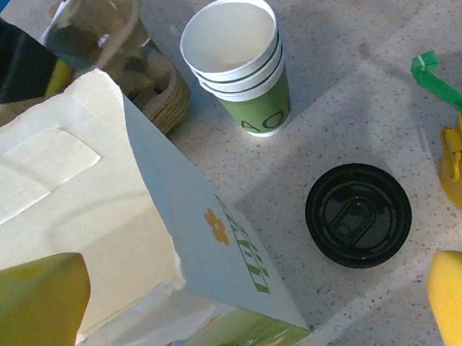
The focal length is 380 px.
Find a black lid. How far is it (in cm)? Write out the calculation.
Position in the image: (358, 208)
Edge pixels: (320, 177), (395, 252)
Apparent size = √((395 - 320)² + (252 - 177)²) = 106 px
Physical size ≈ 8.8 cm
Depth = focal length · physical size / apparent size = 380 · 8.8 / 106 = 31.5 cm
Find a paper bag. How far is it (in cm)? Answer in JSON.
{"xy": [80, 175], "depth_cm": 21.9}
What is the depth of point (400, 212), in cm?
32.3
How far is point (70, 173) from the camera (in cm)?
21.3
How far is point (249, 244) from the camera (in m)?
0.286
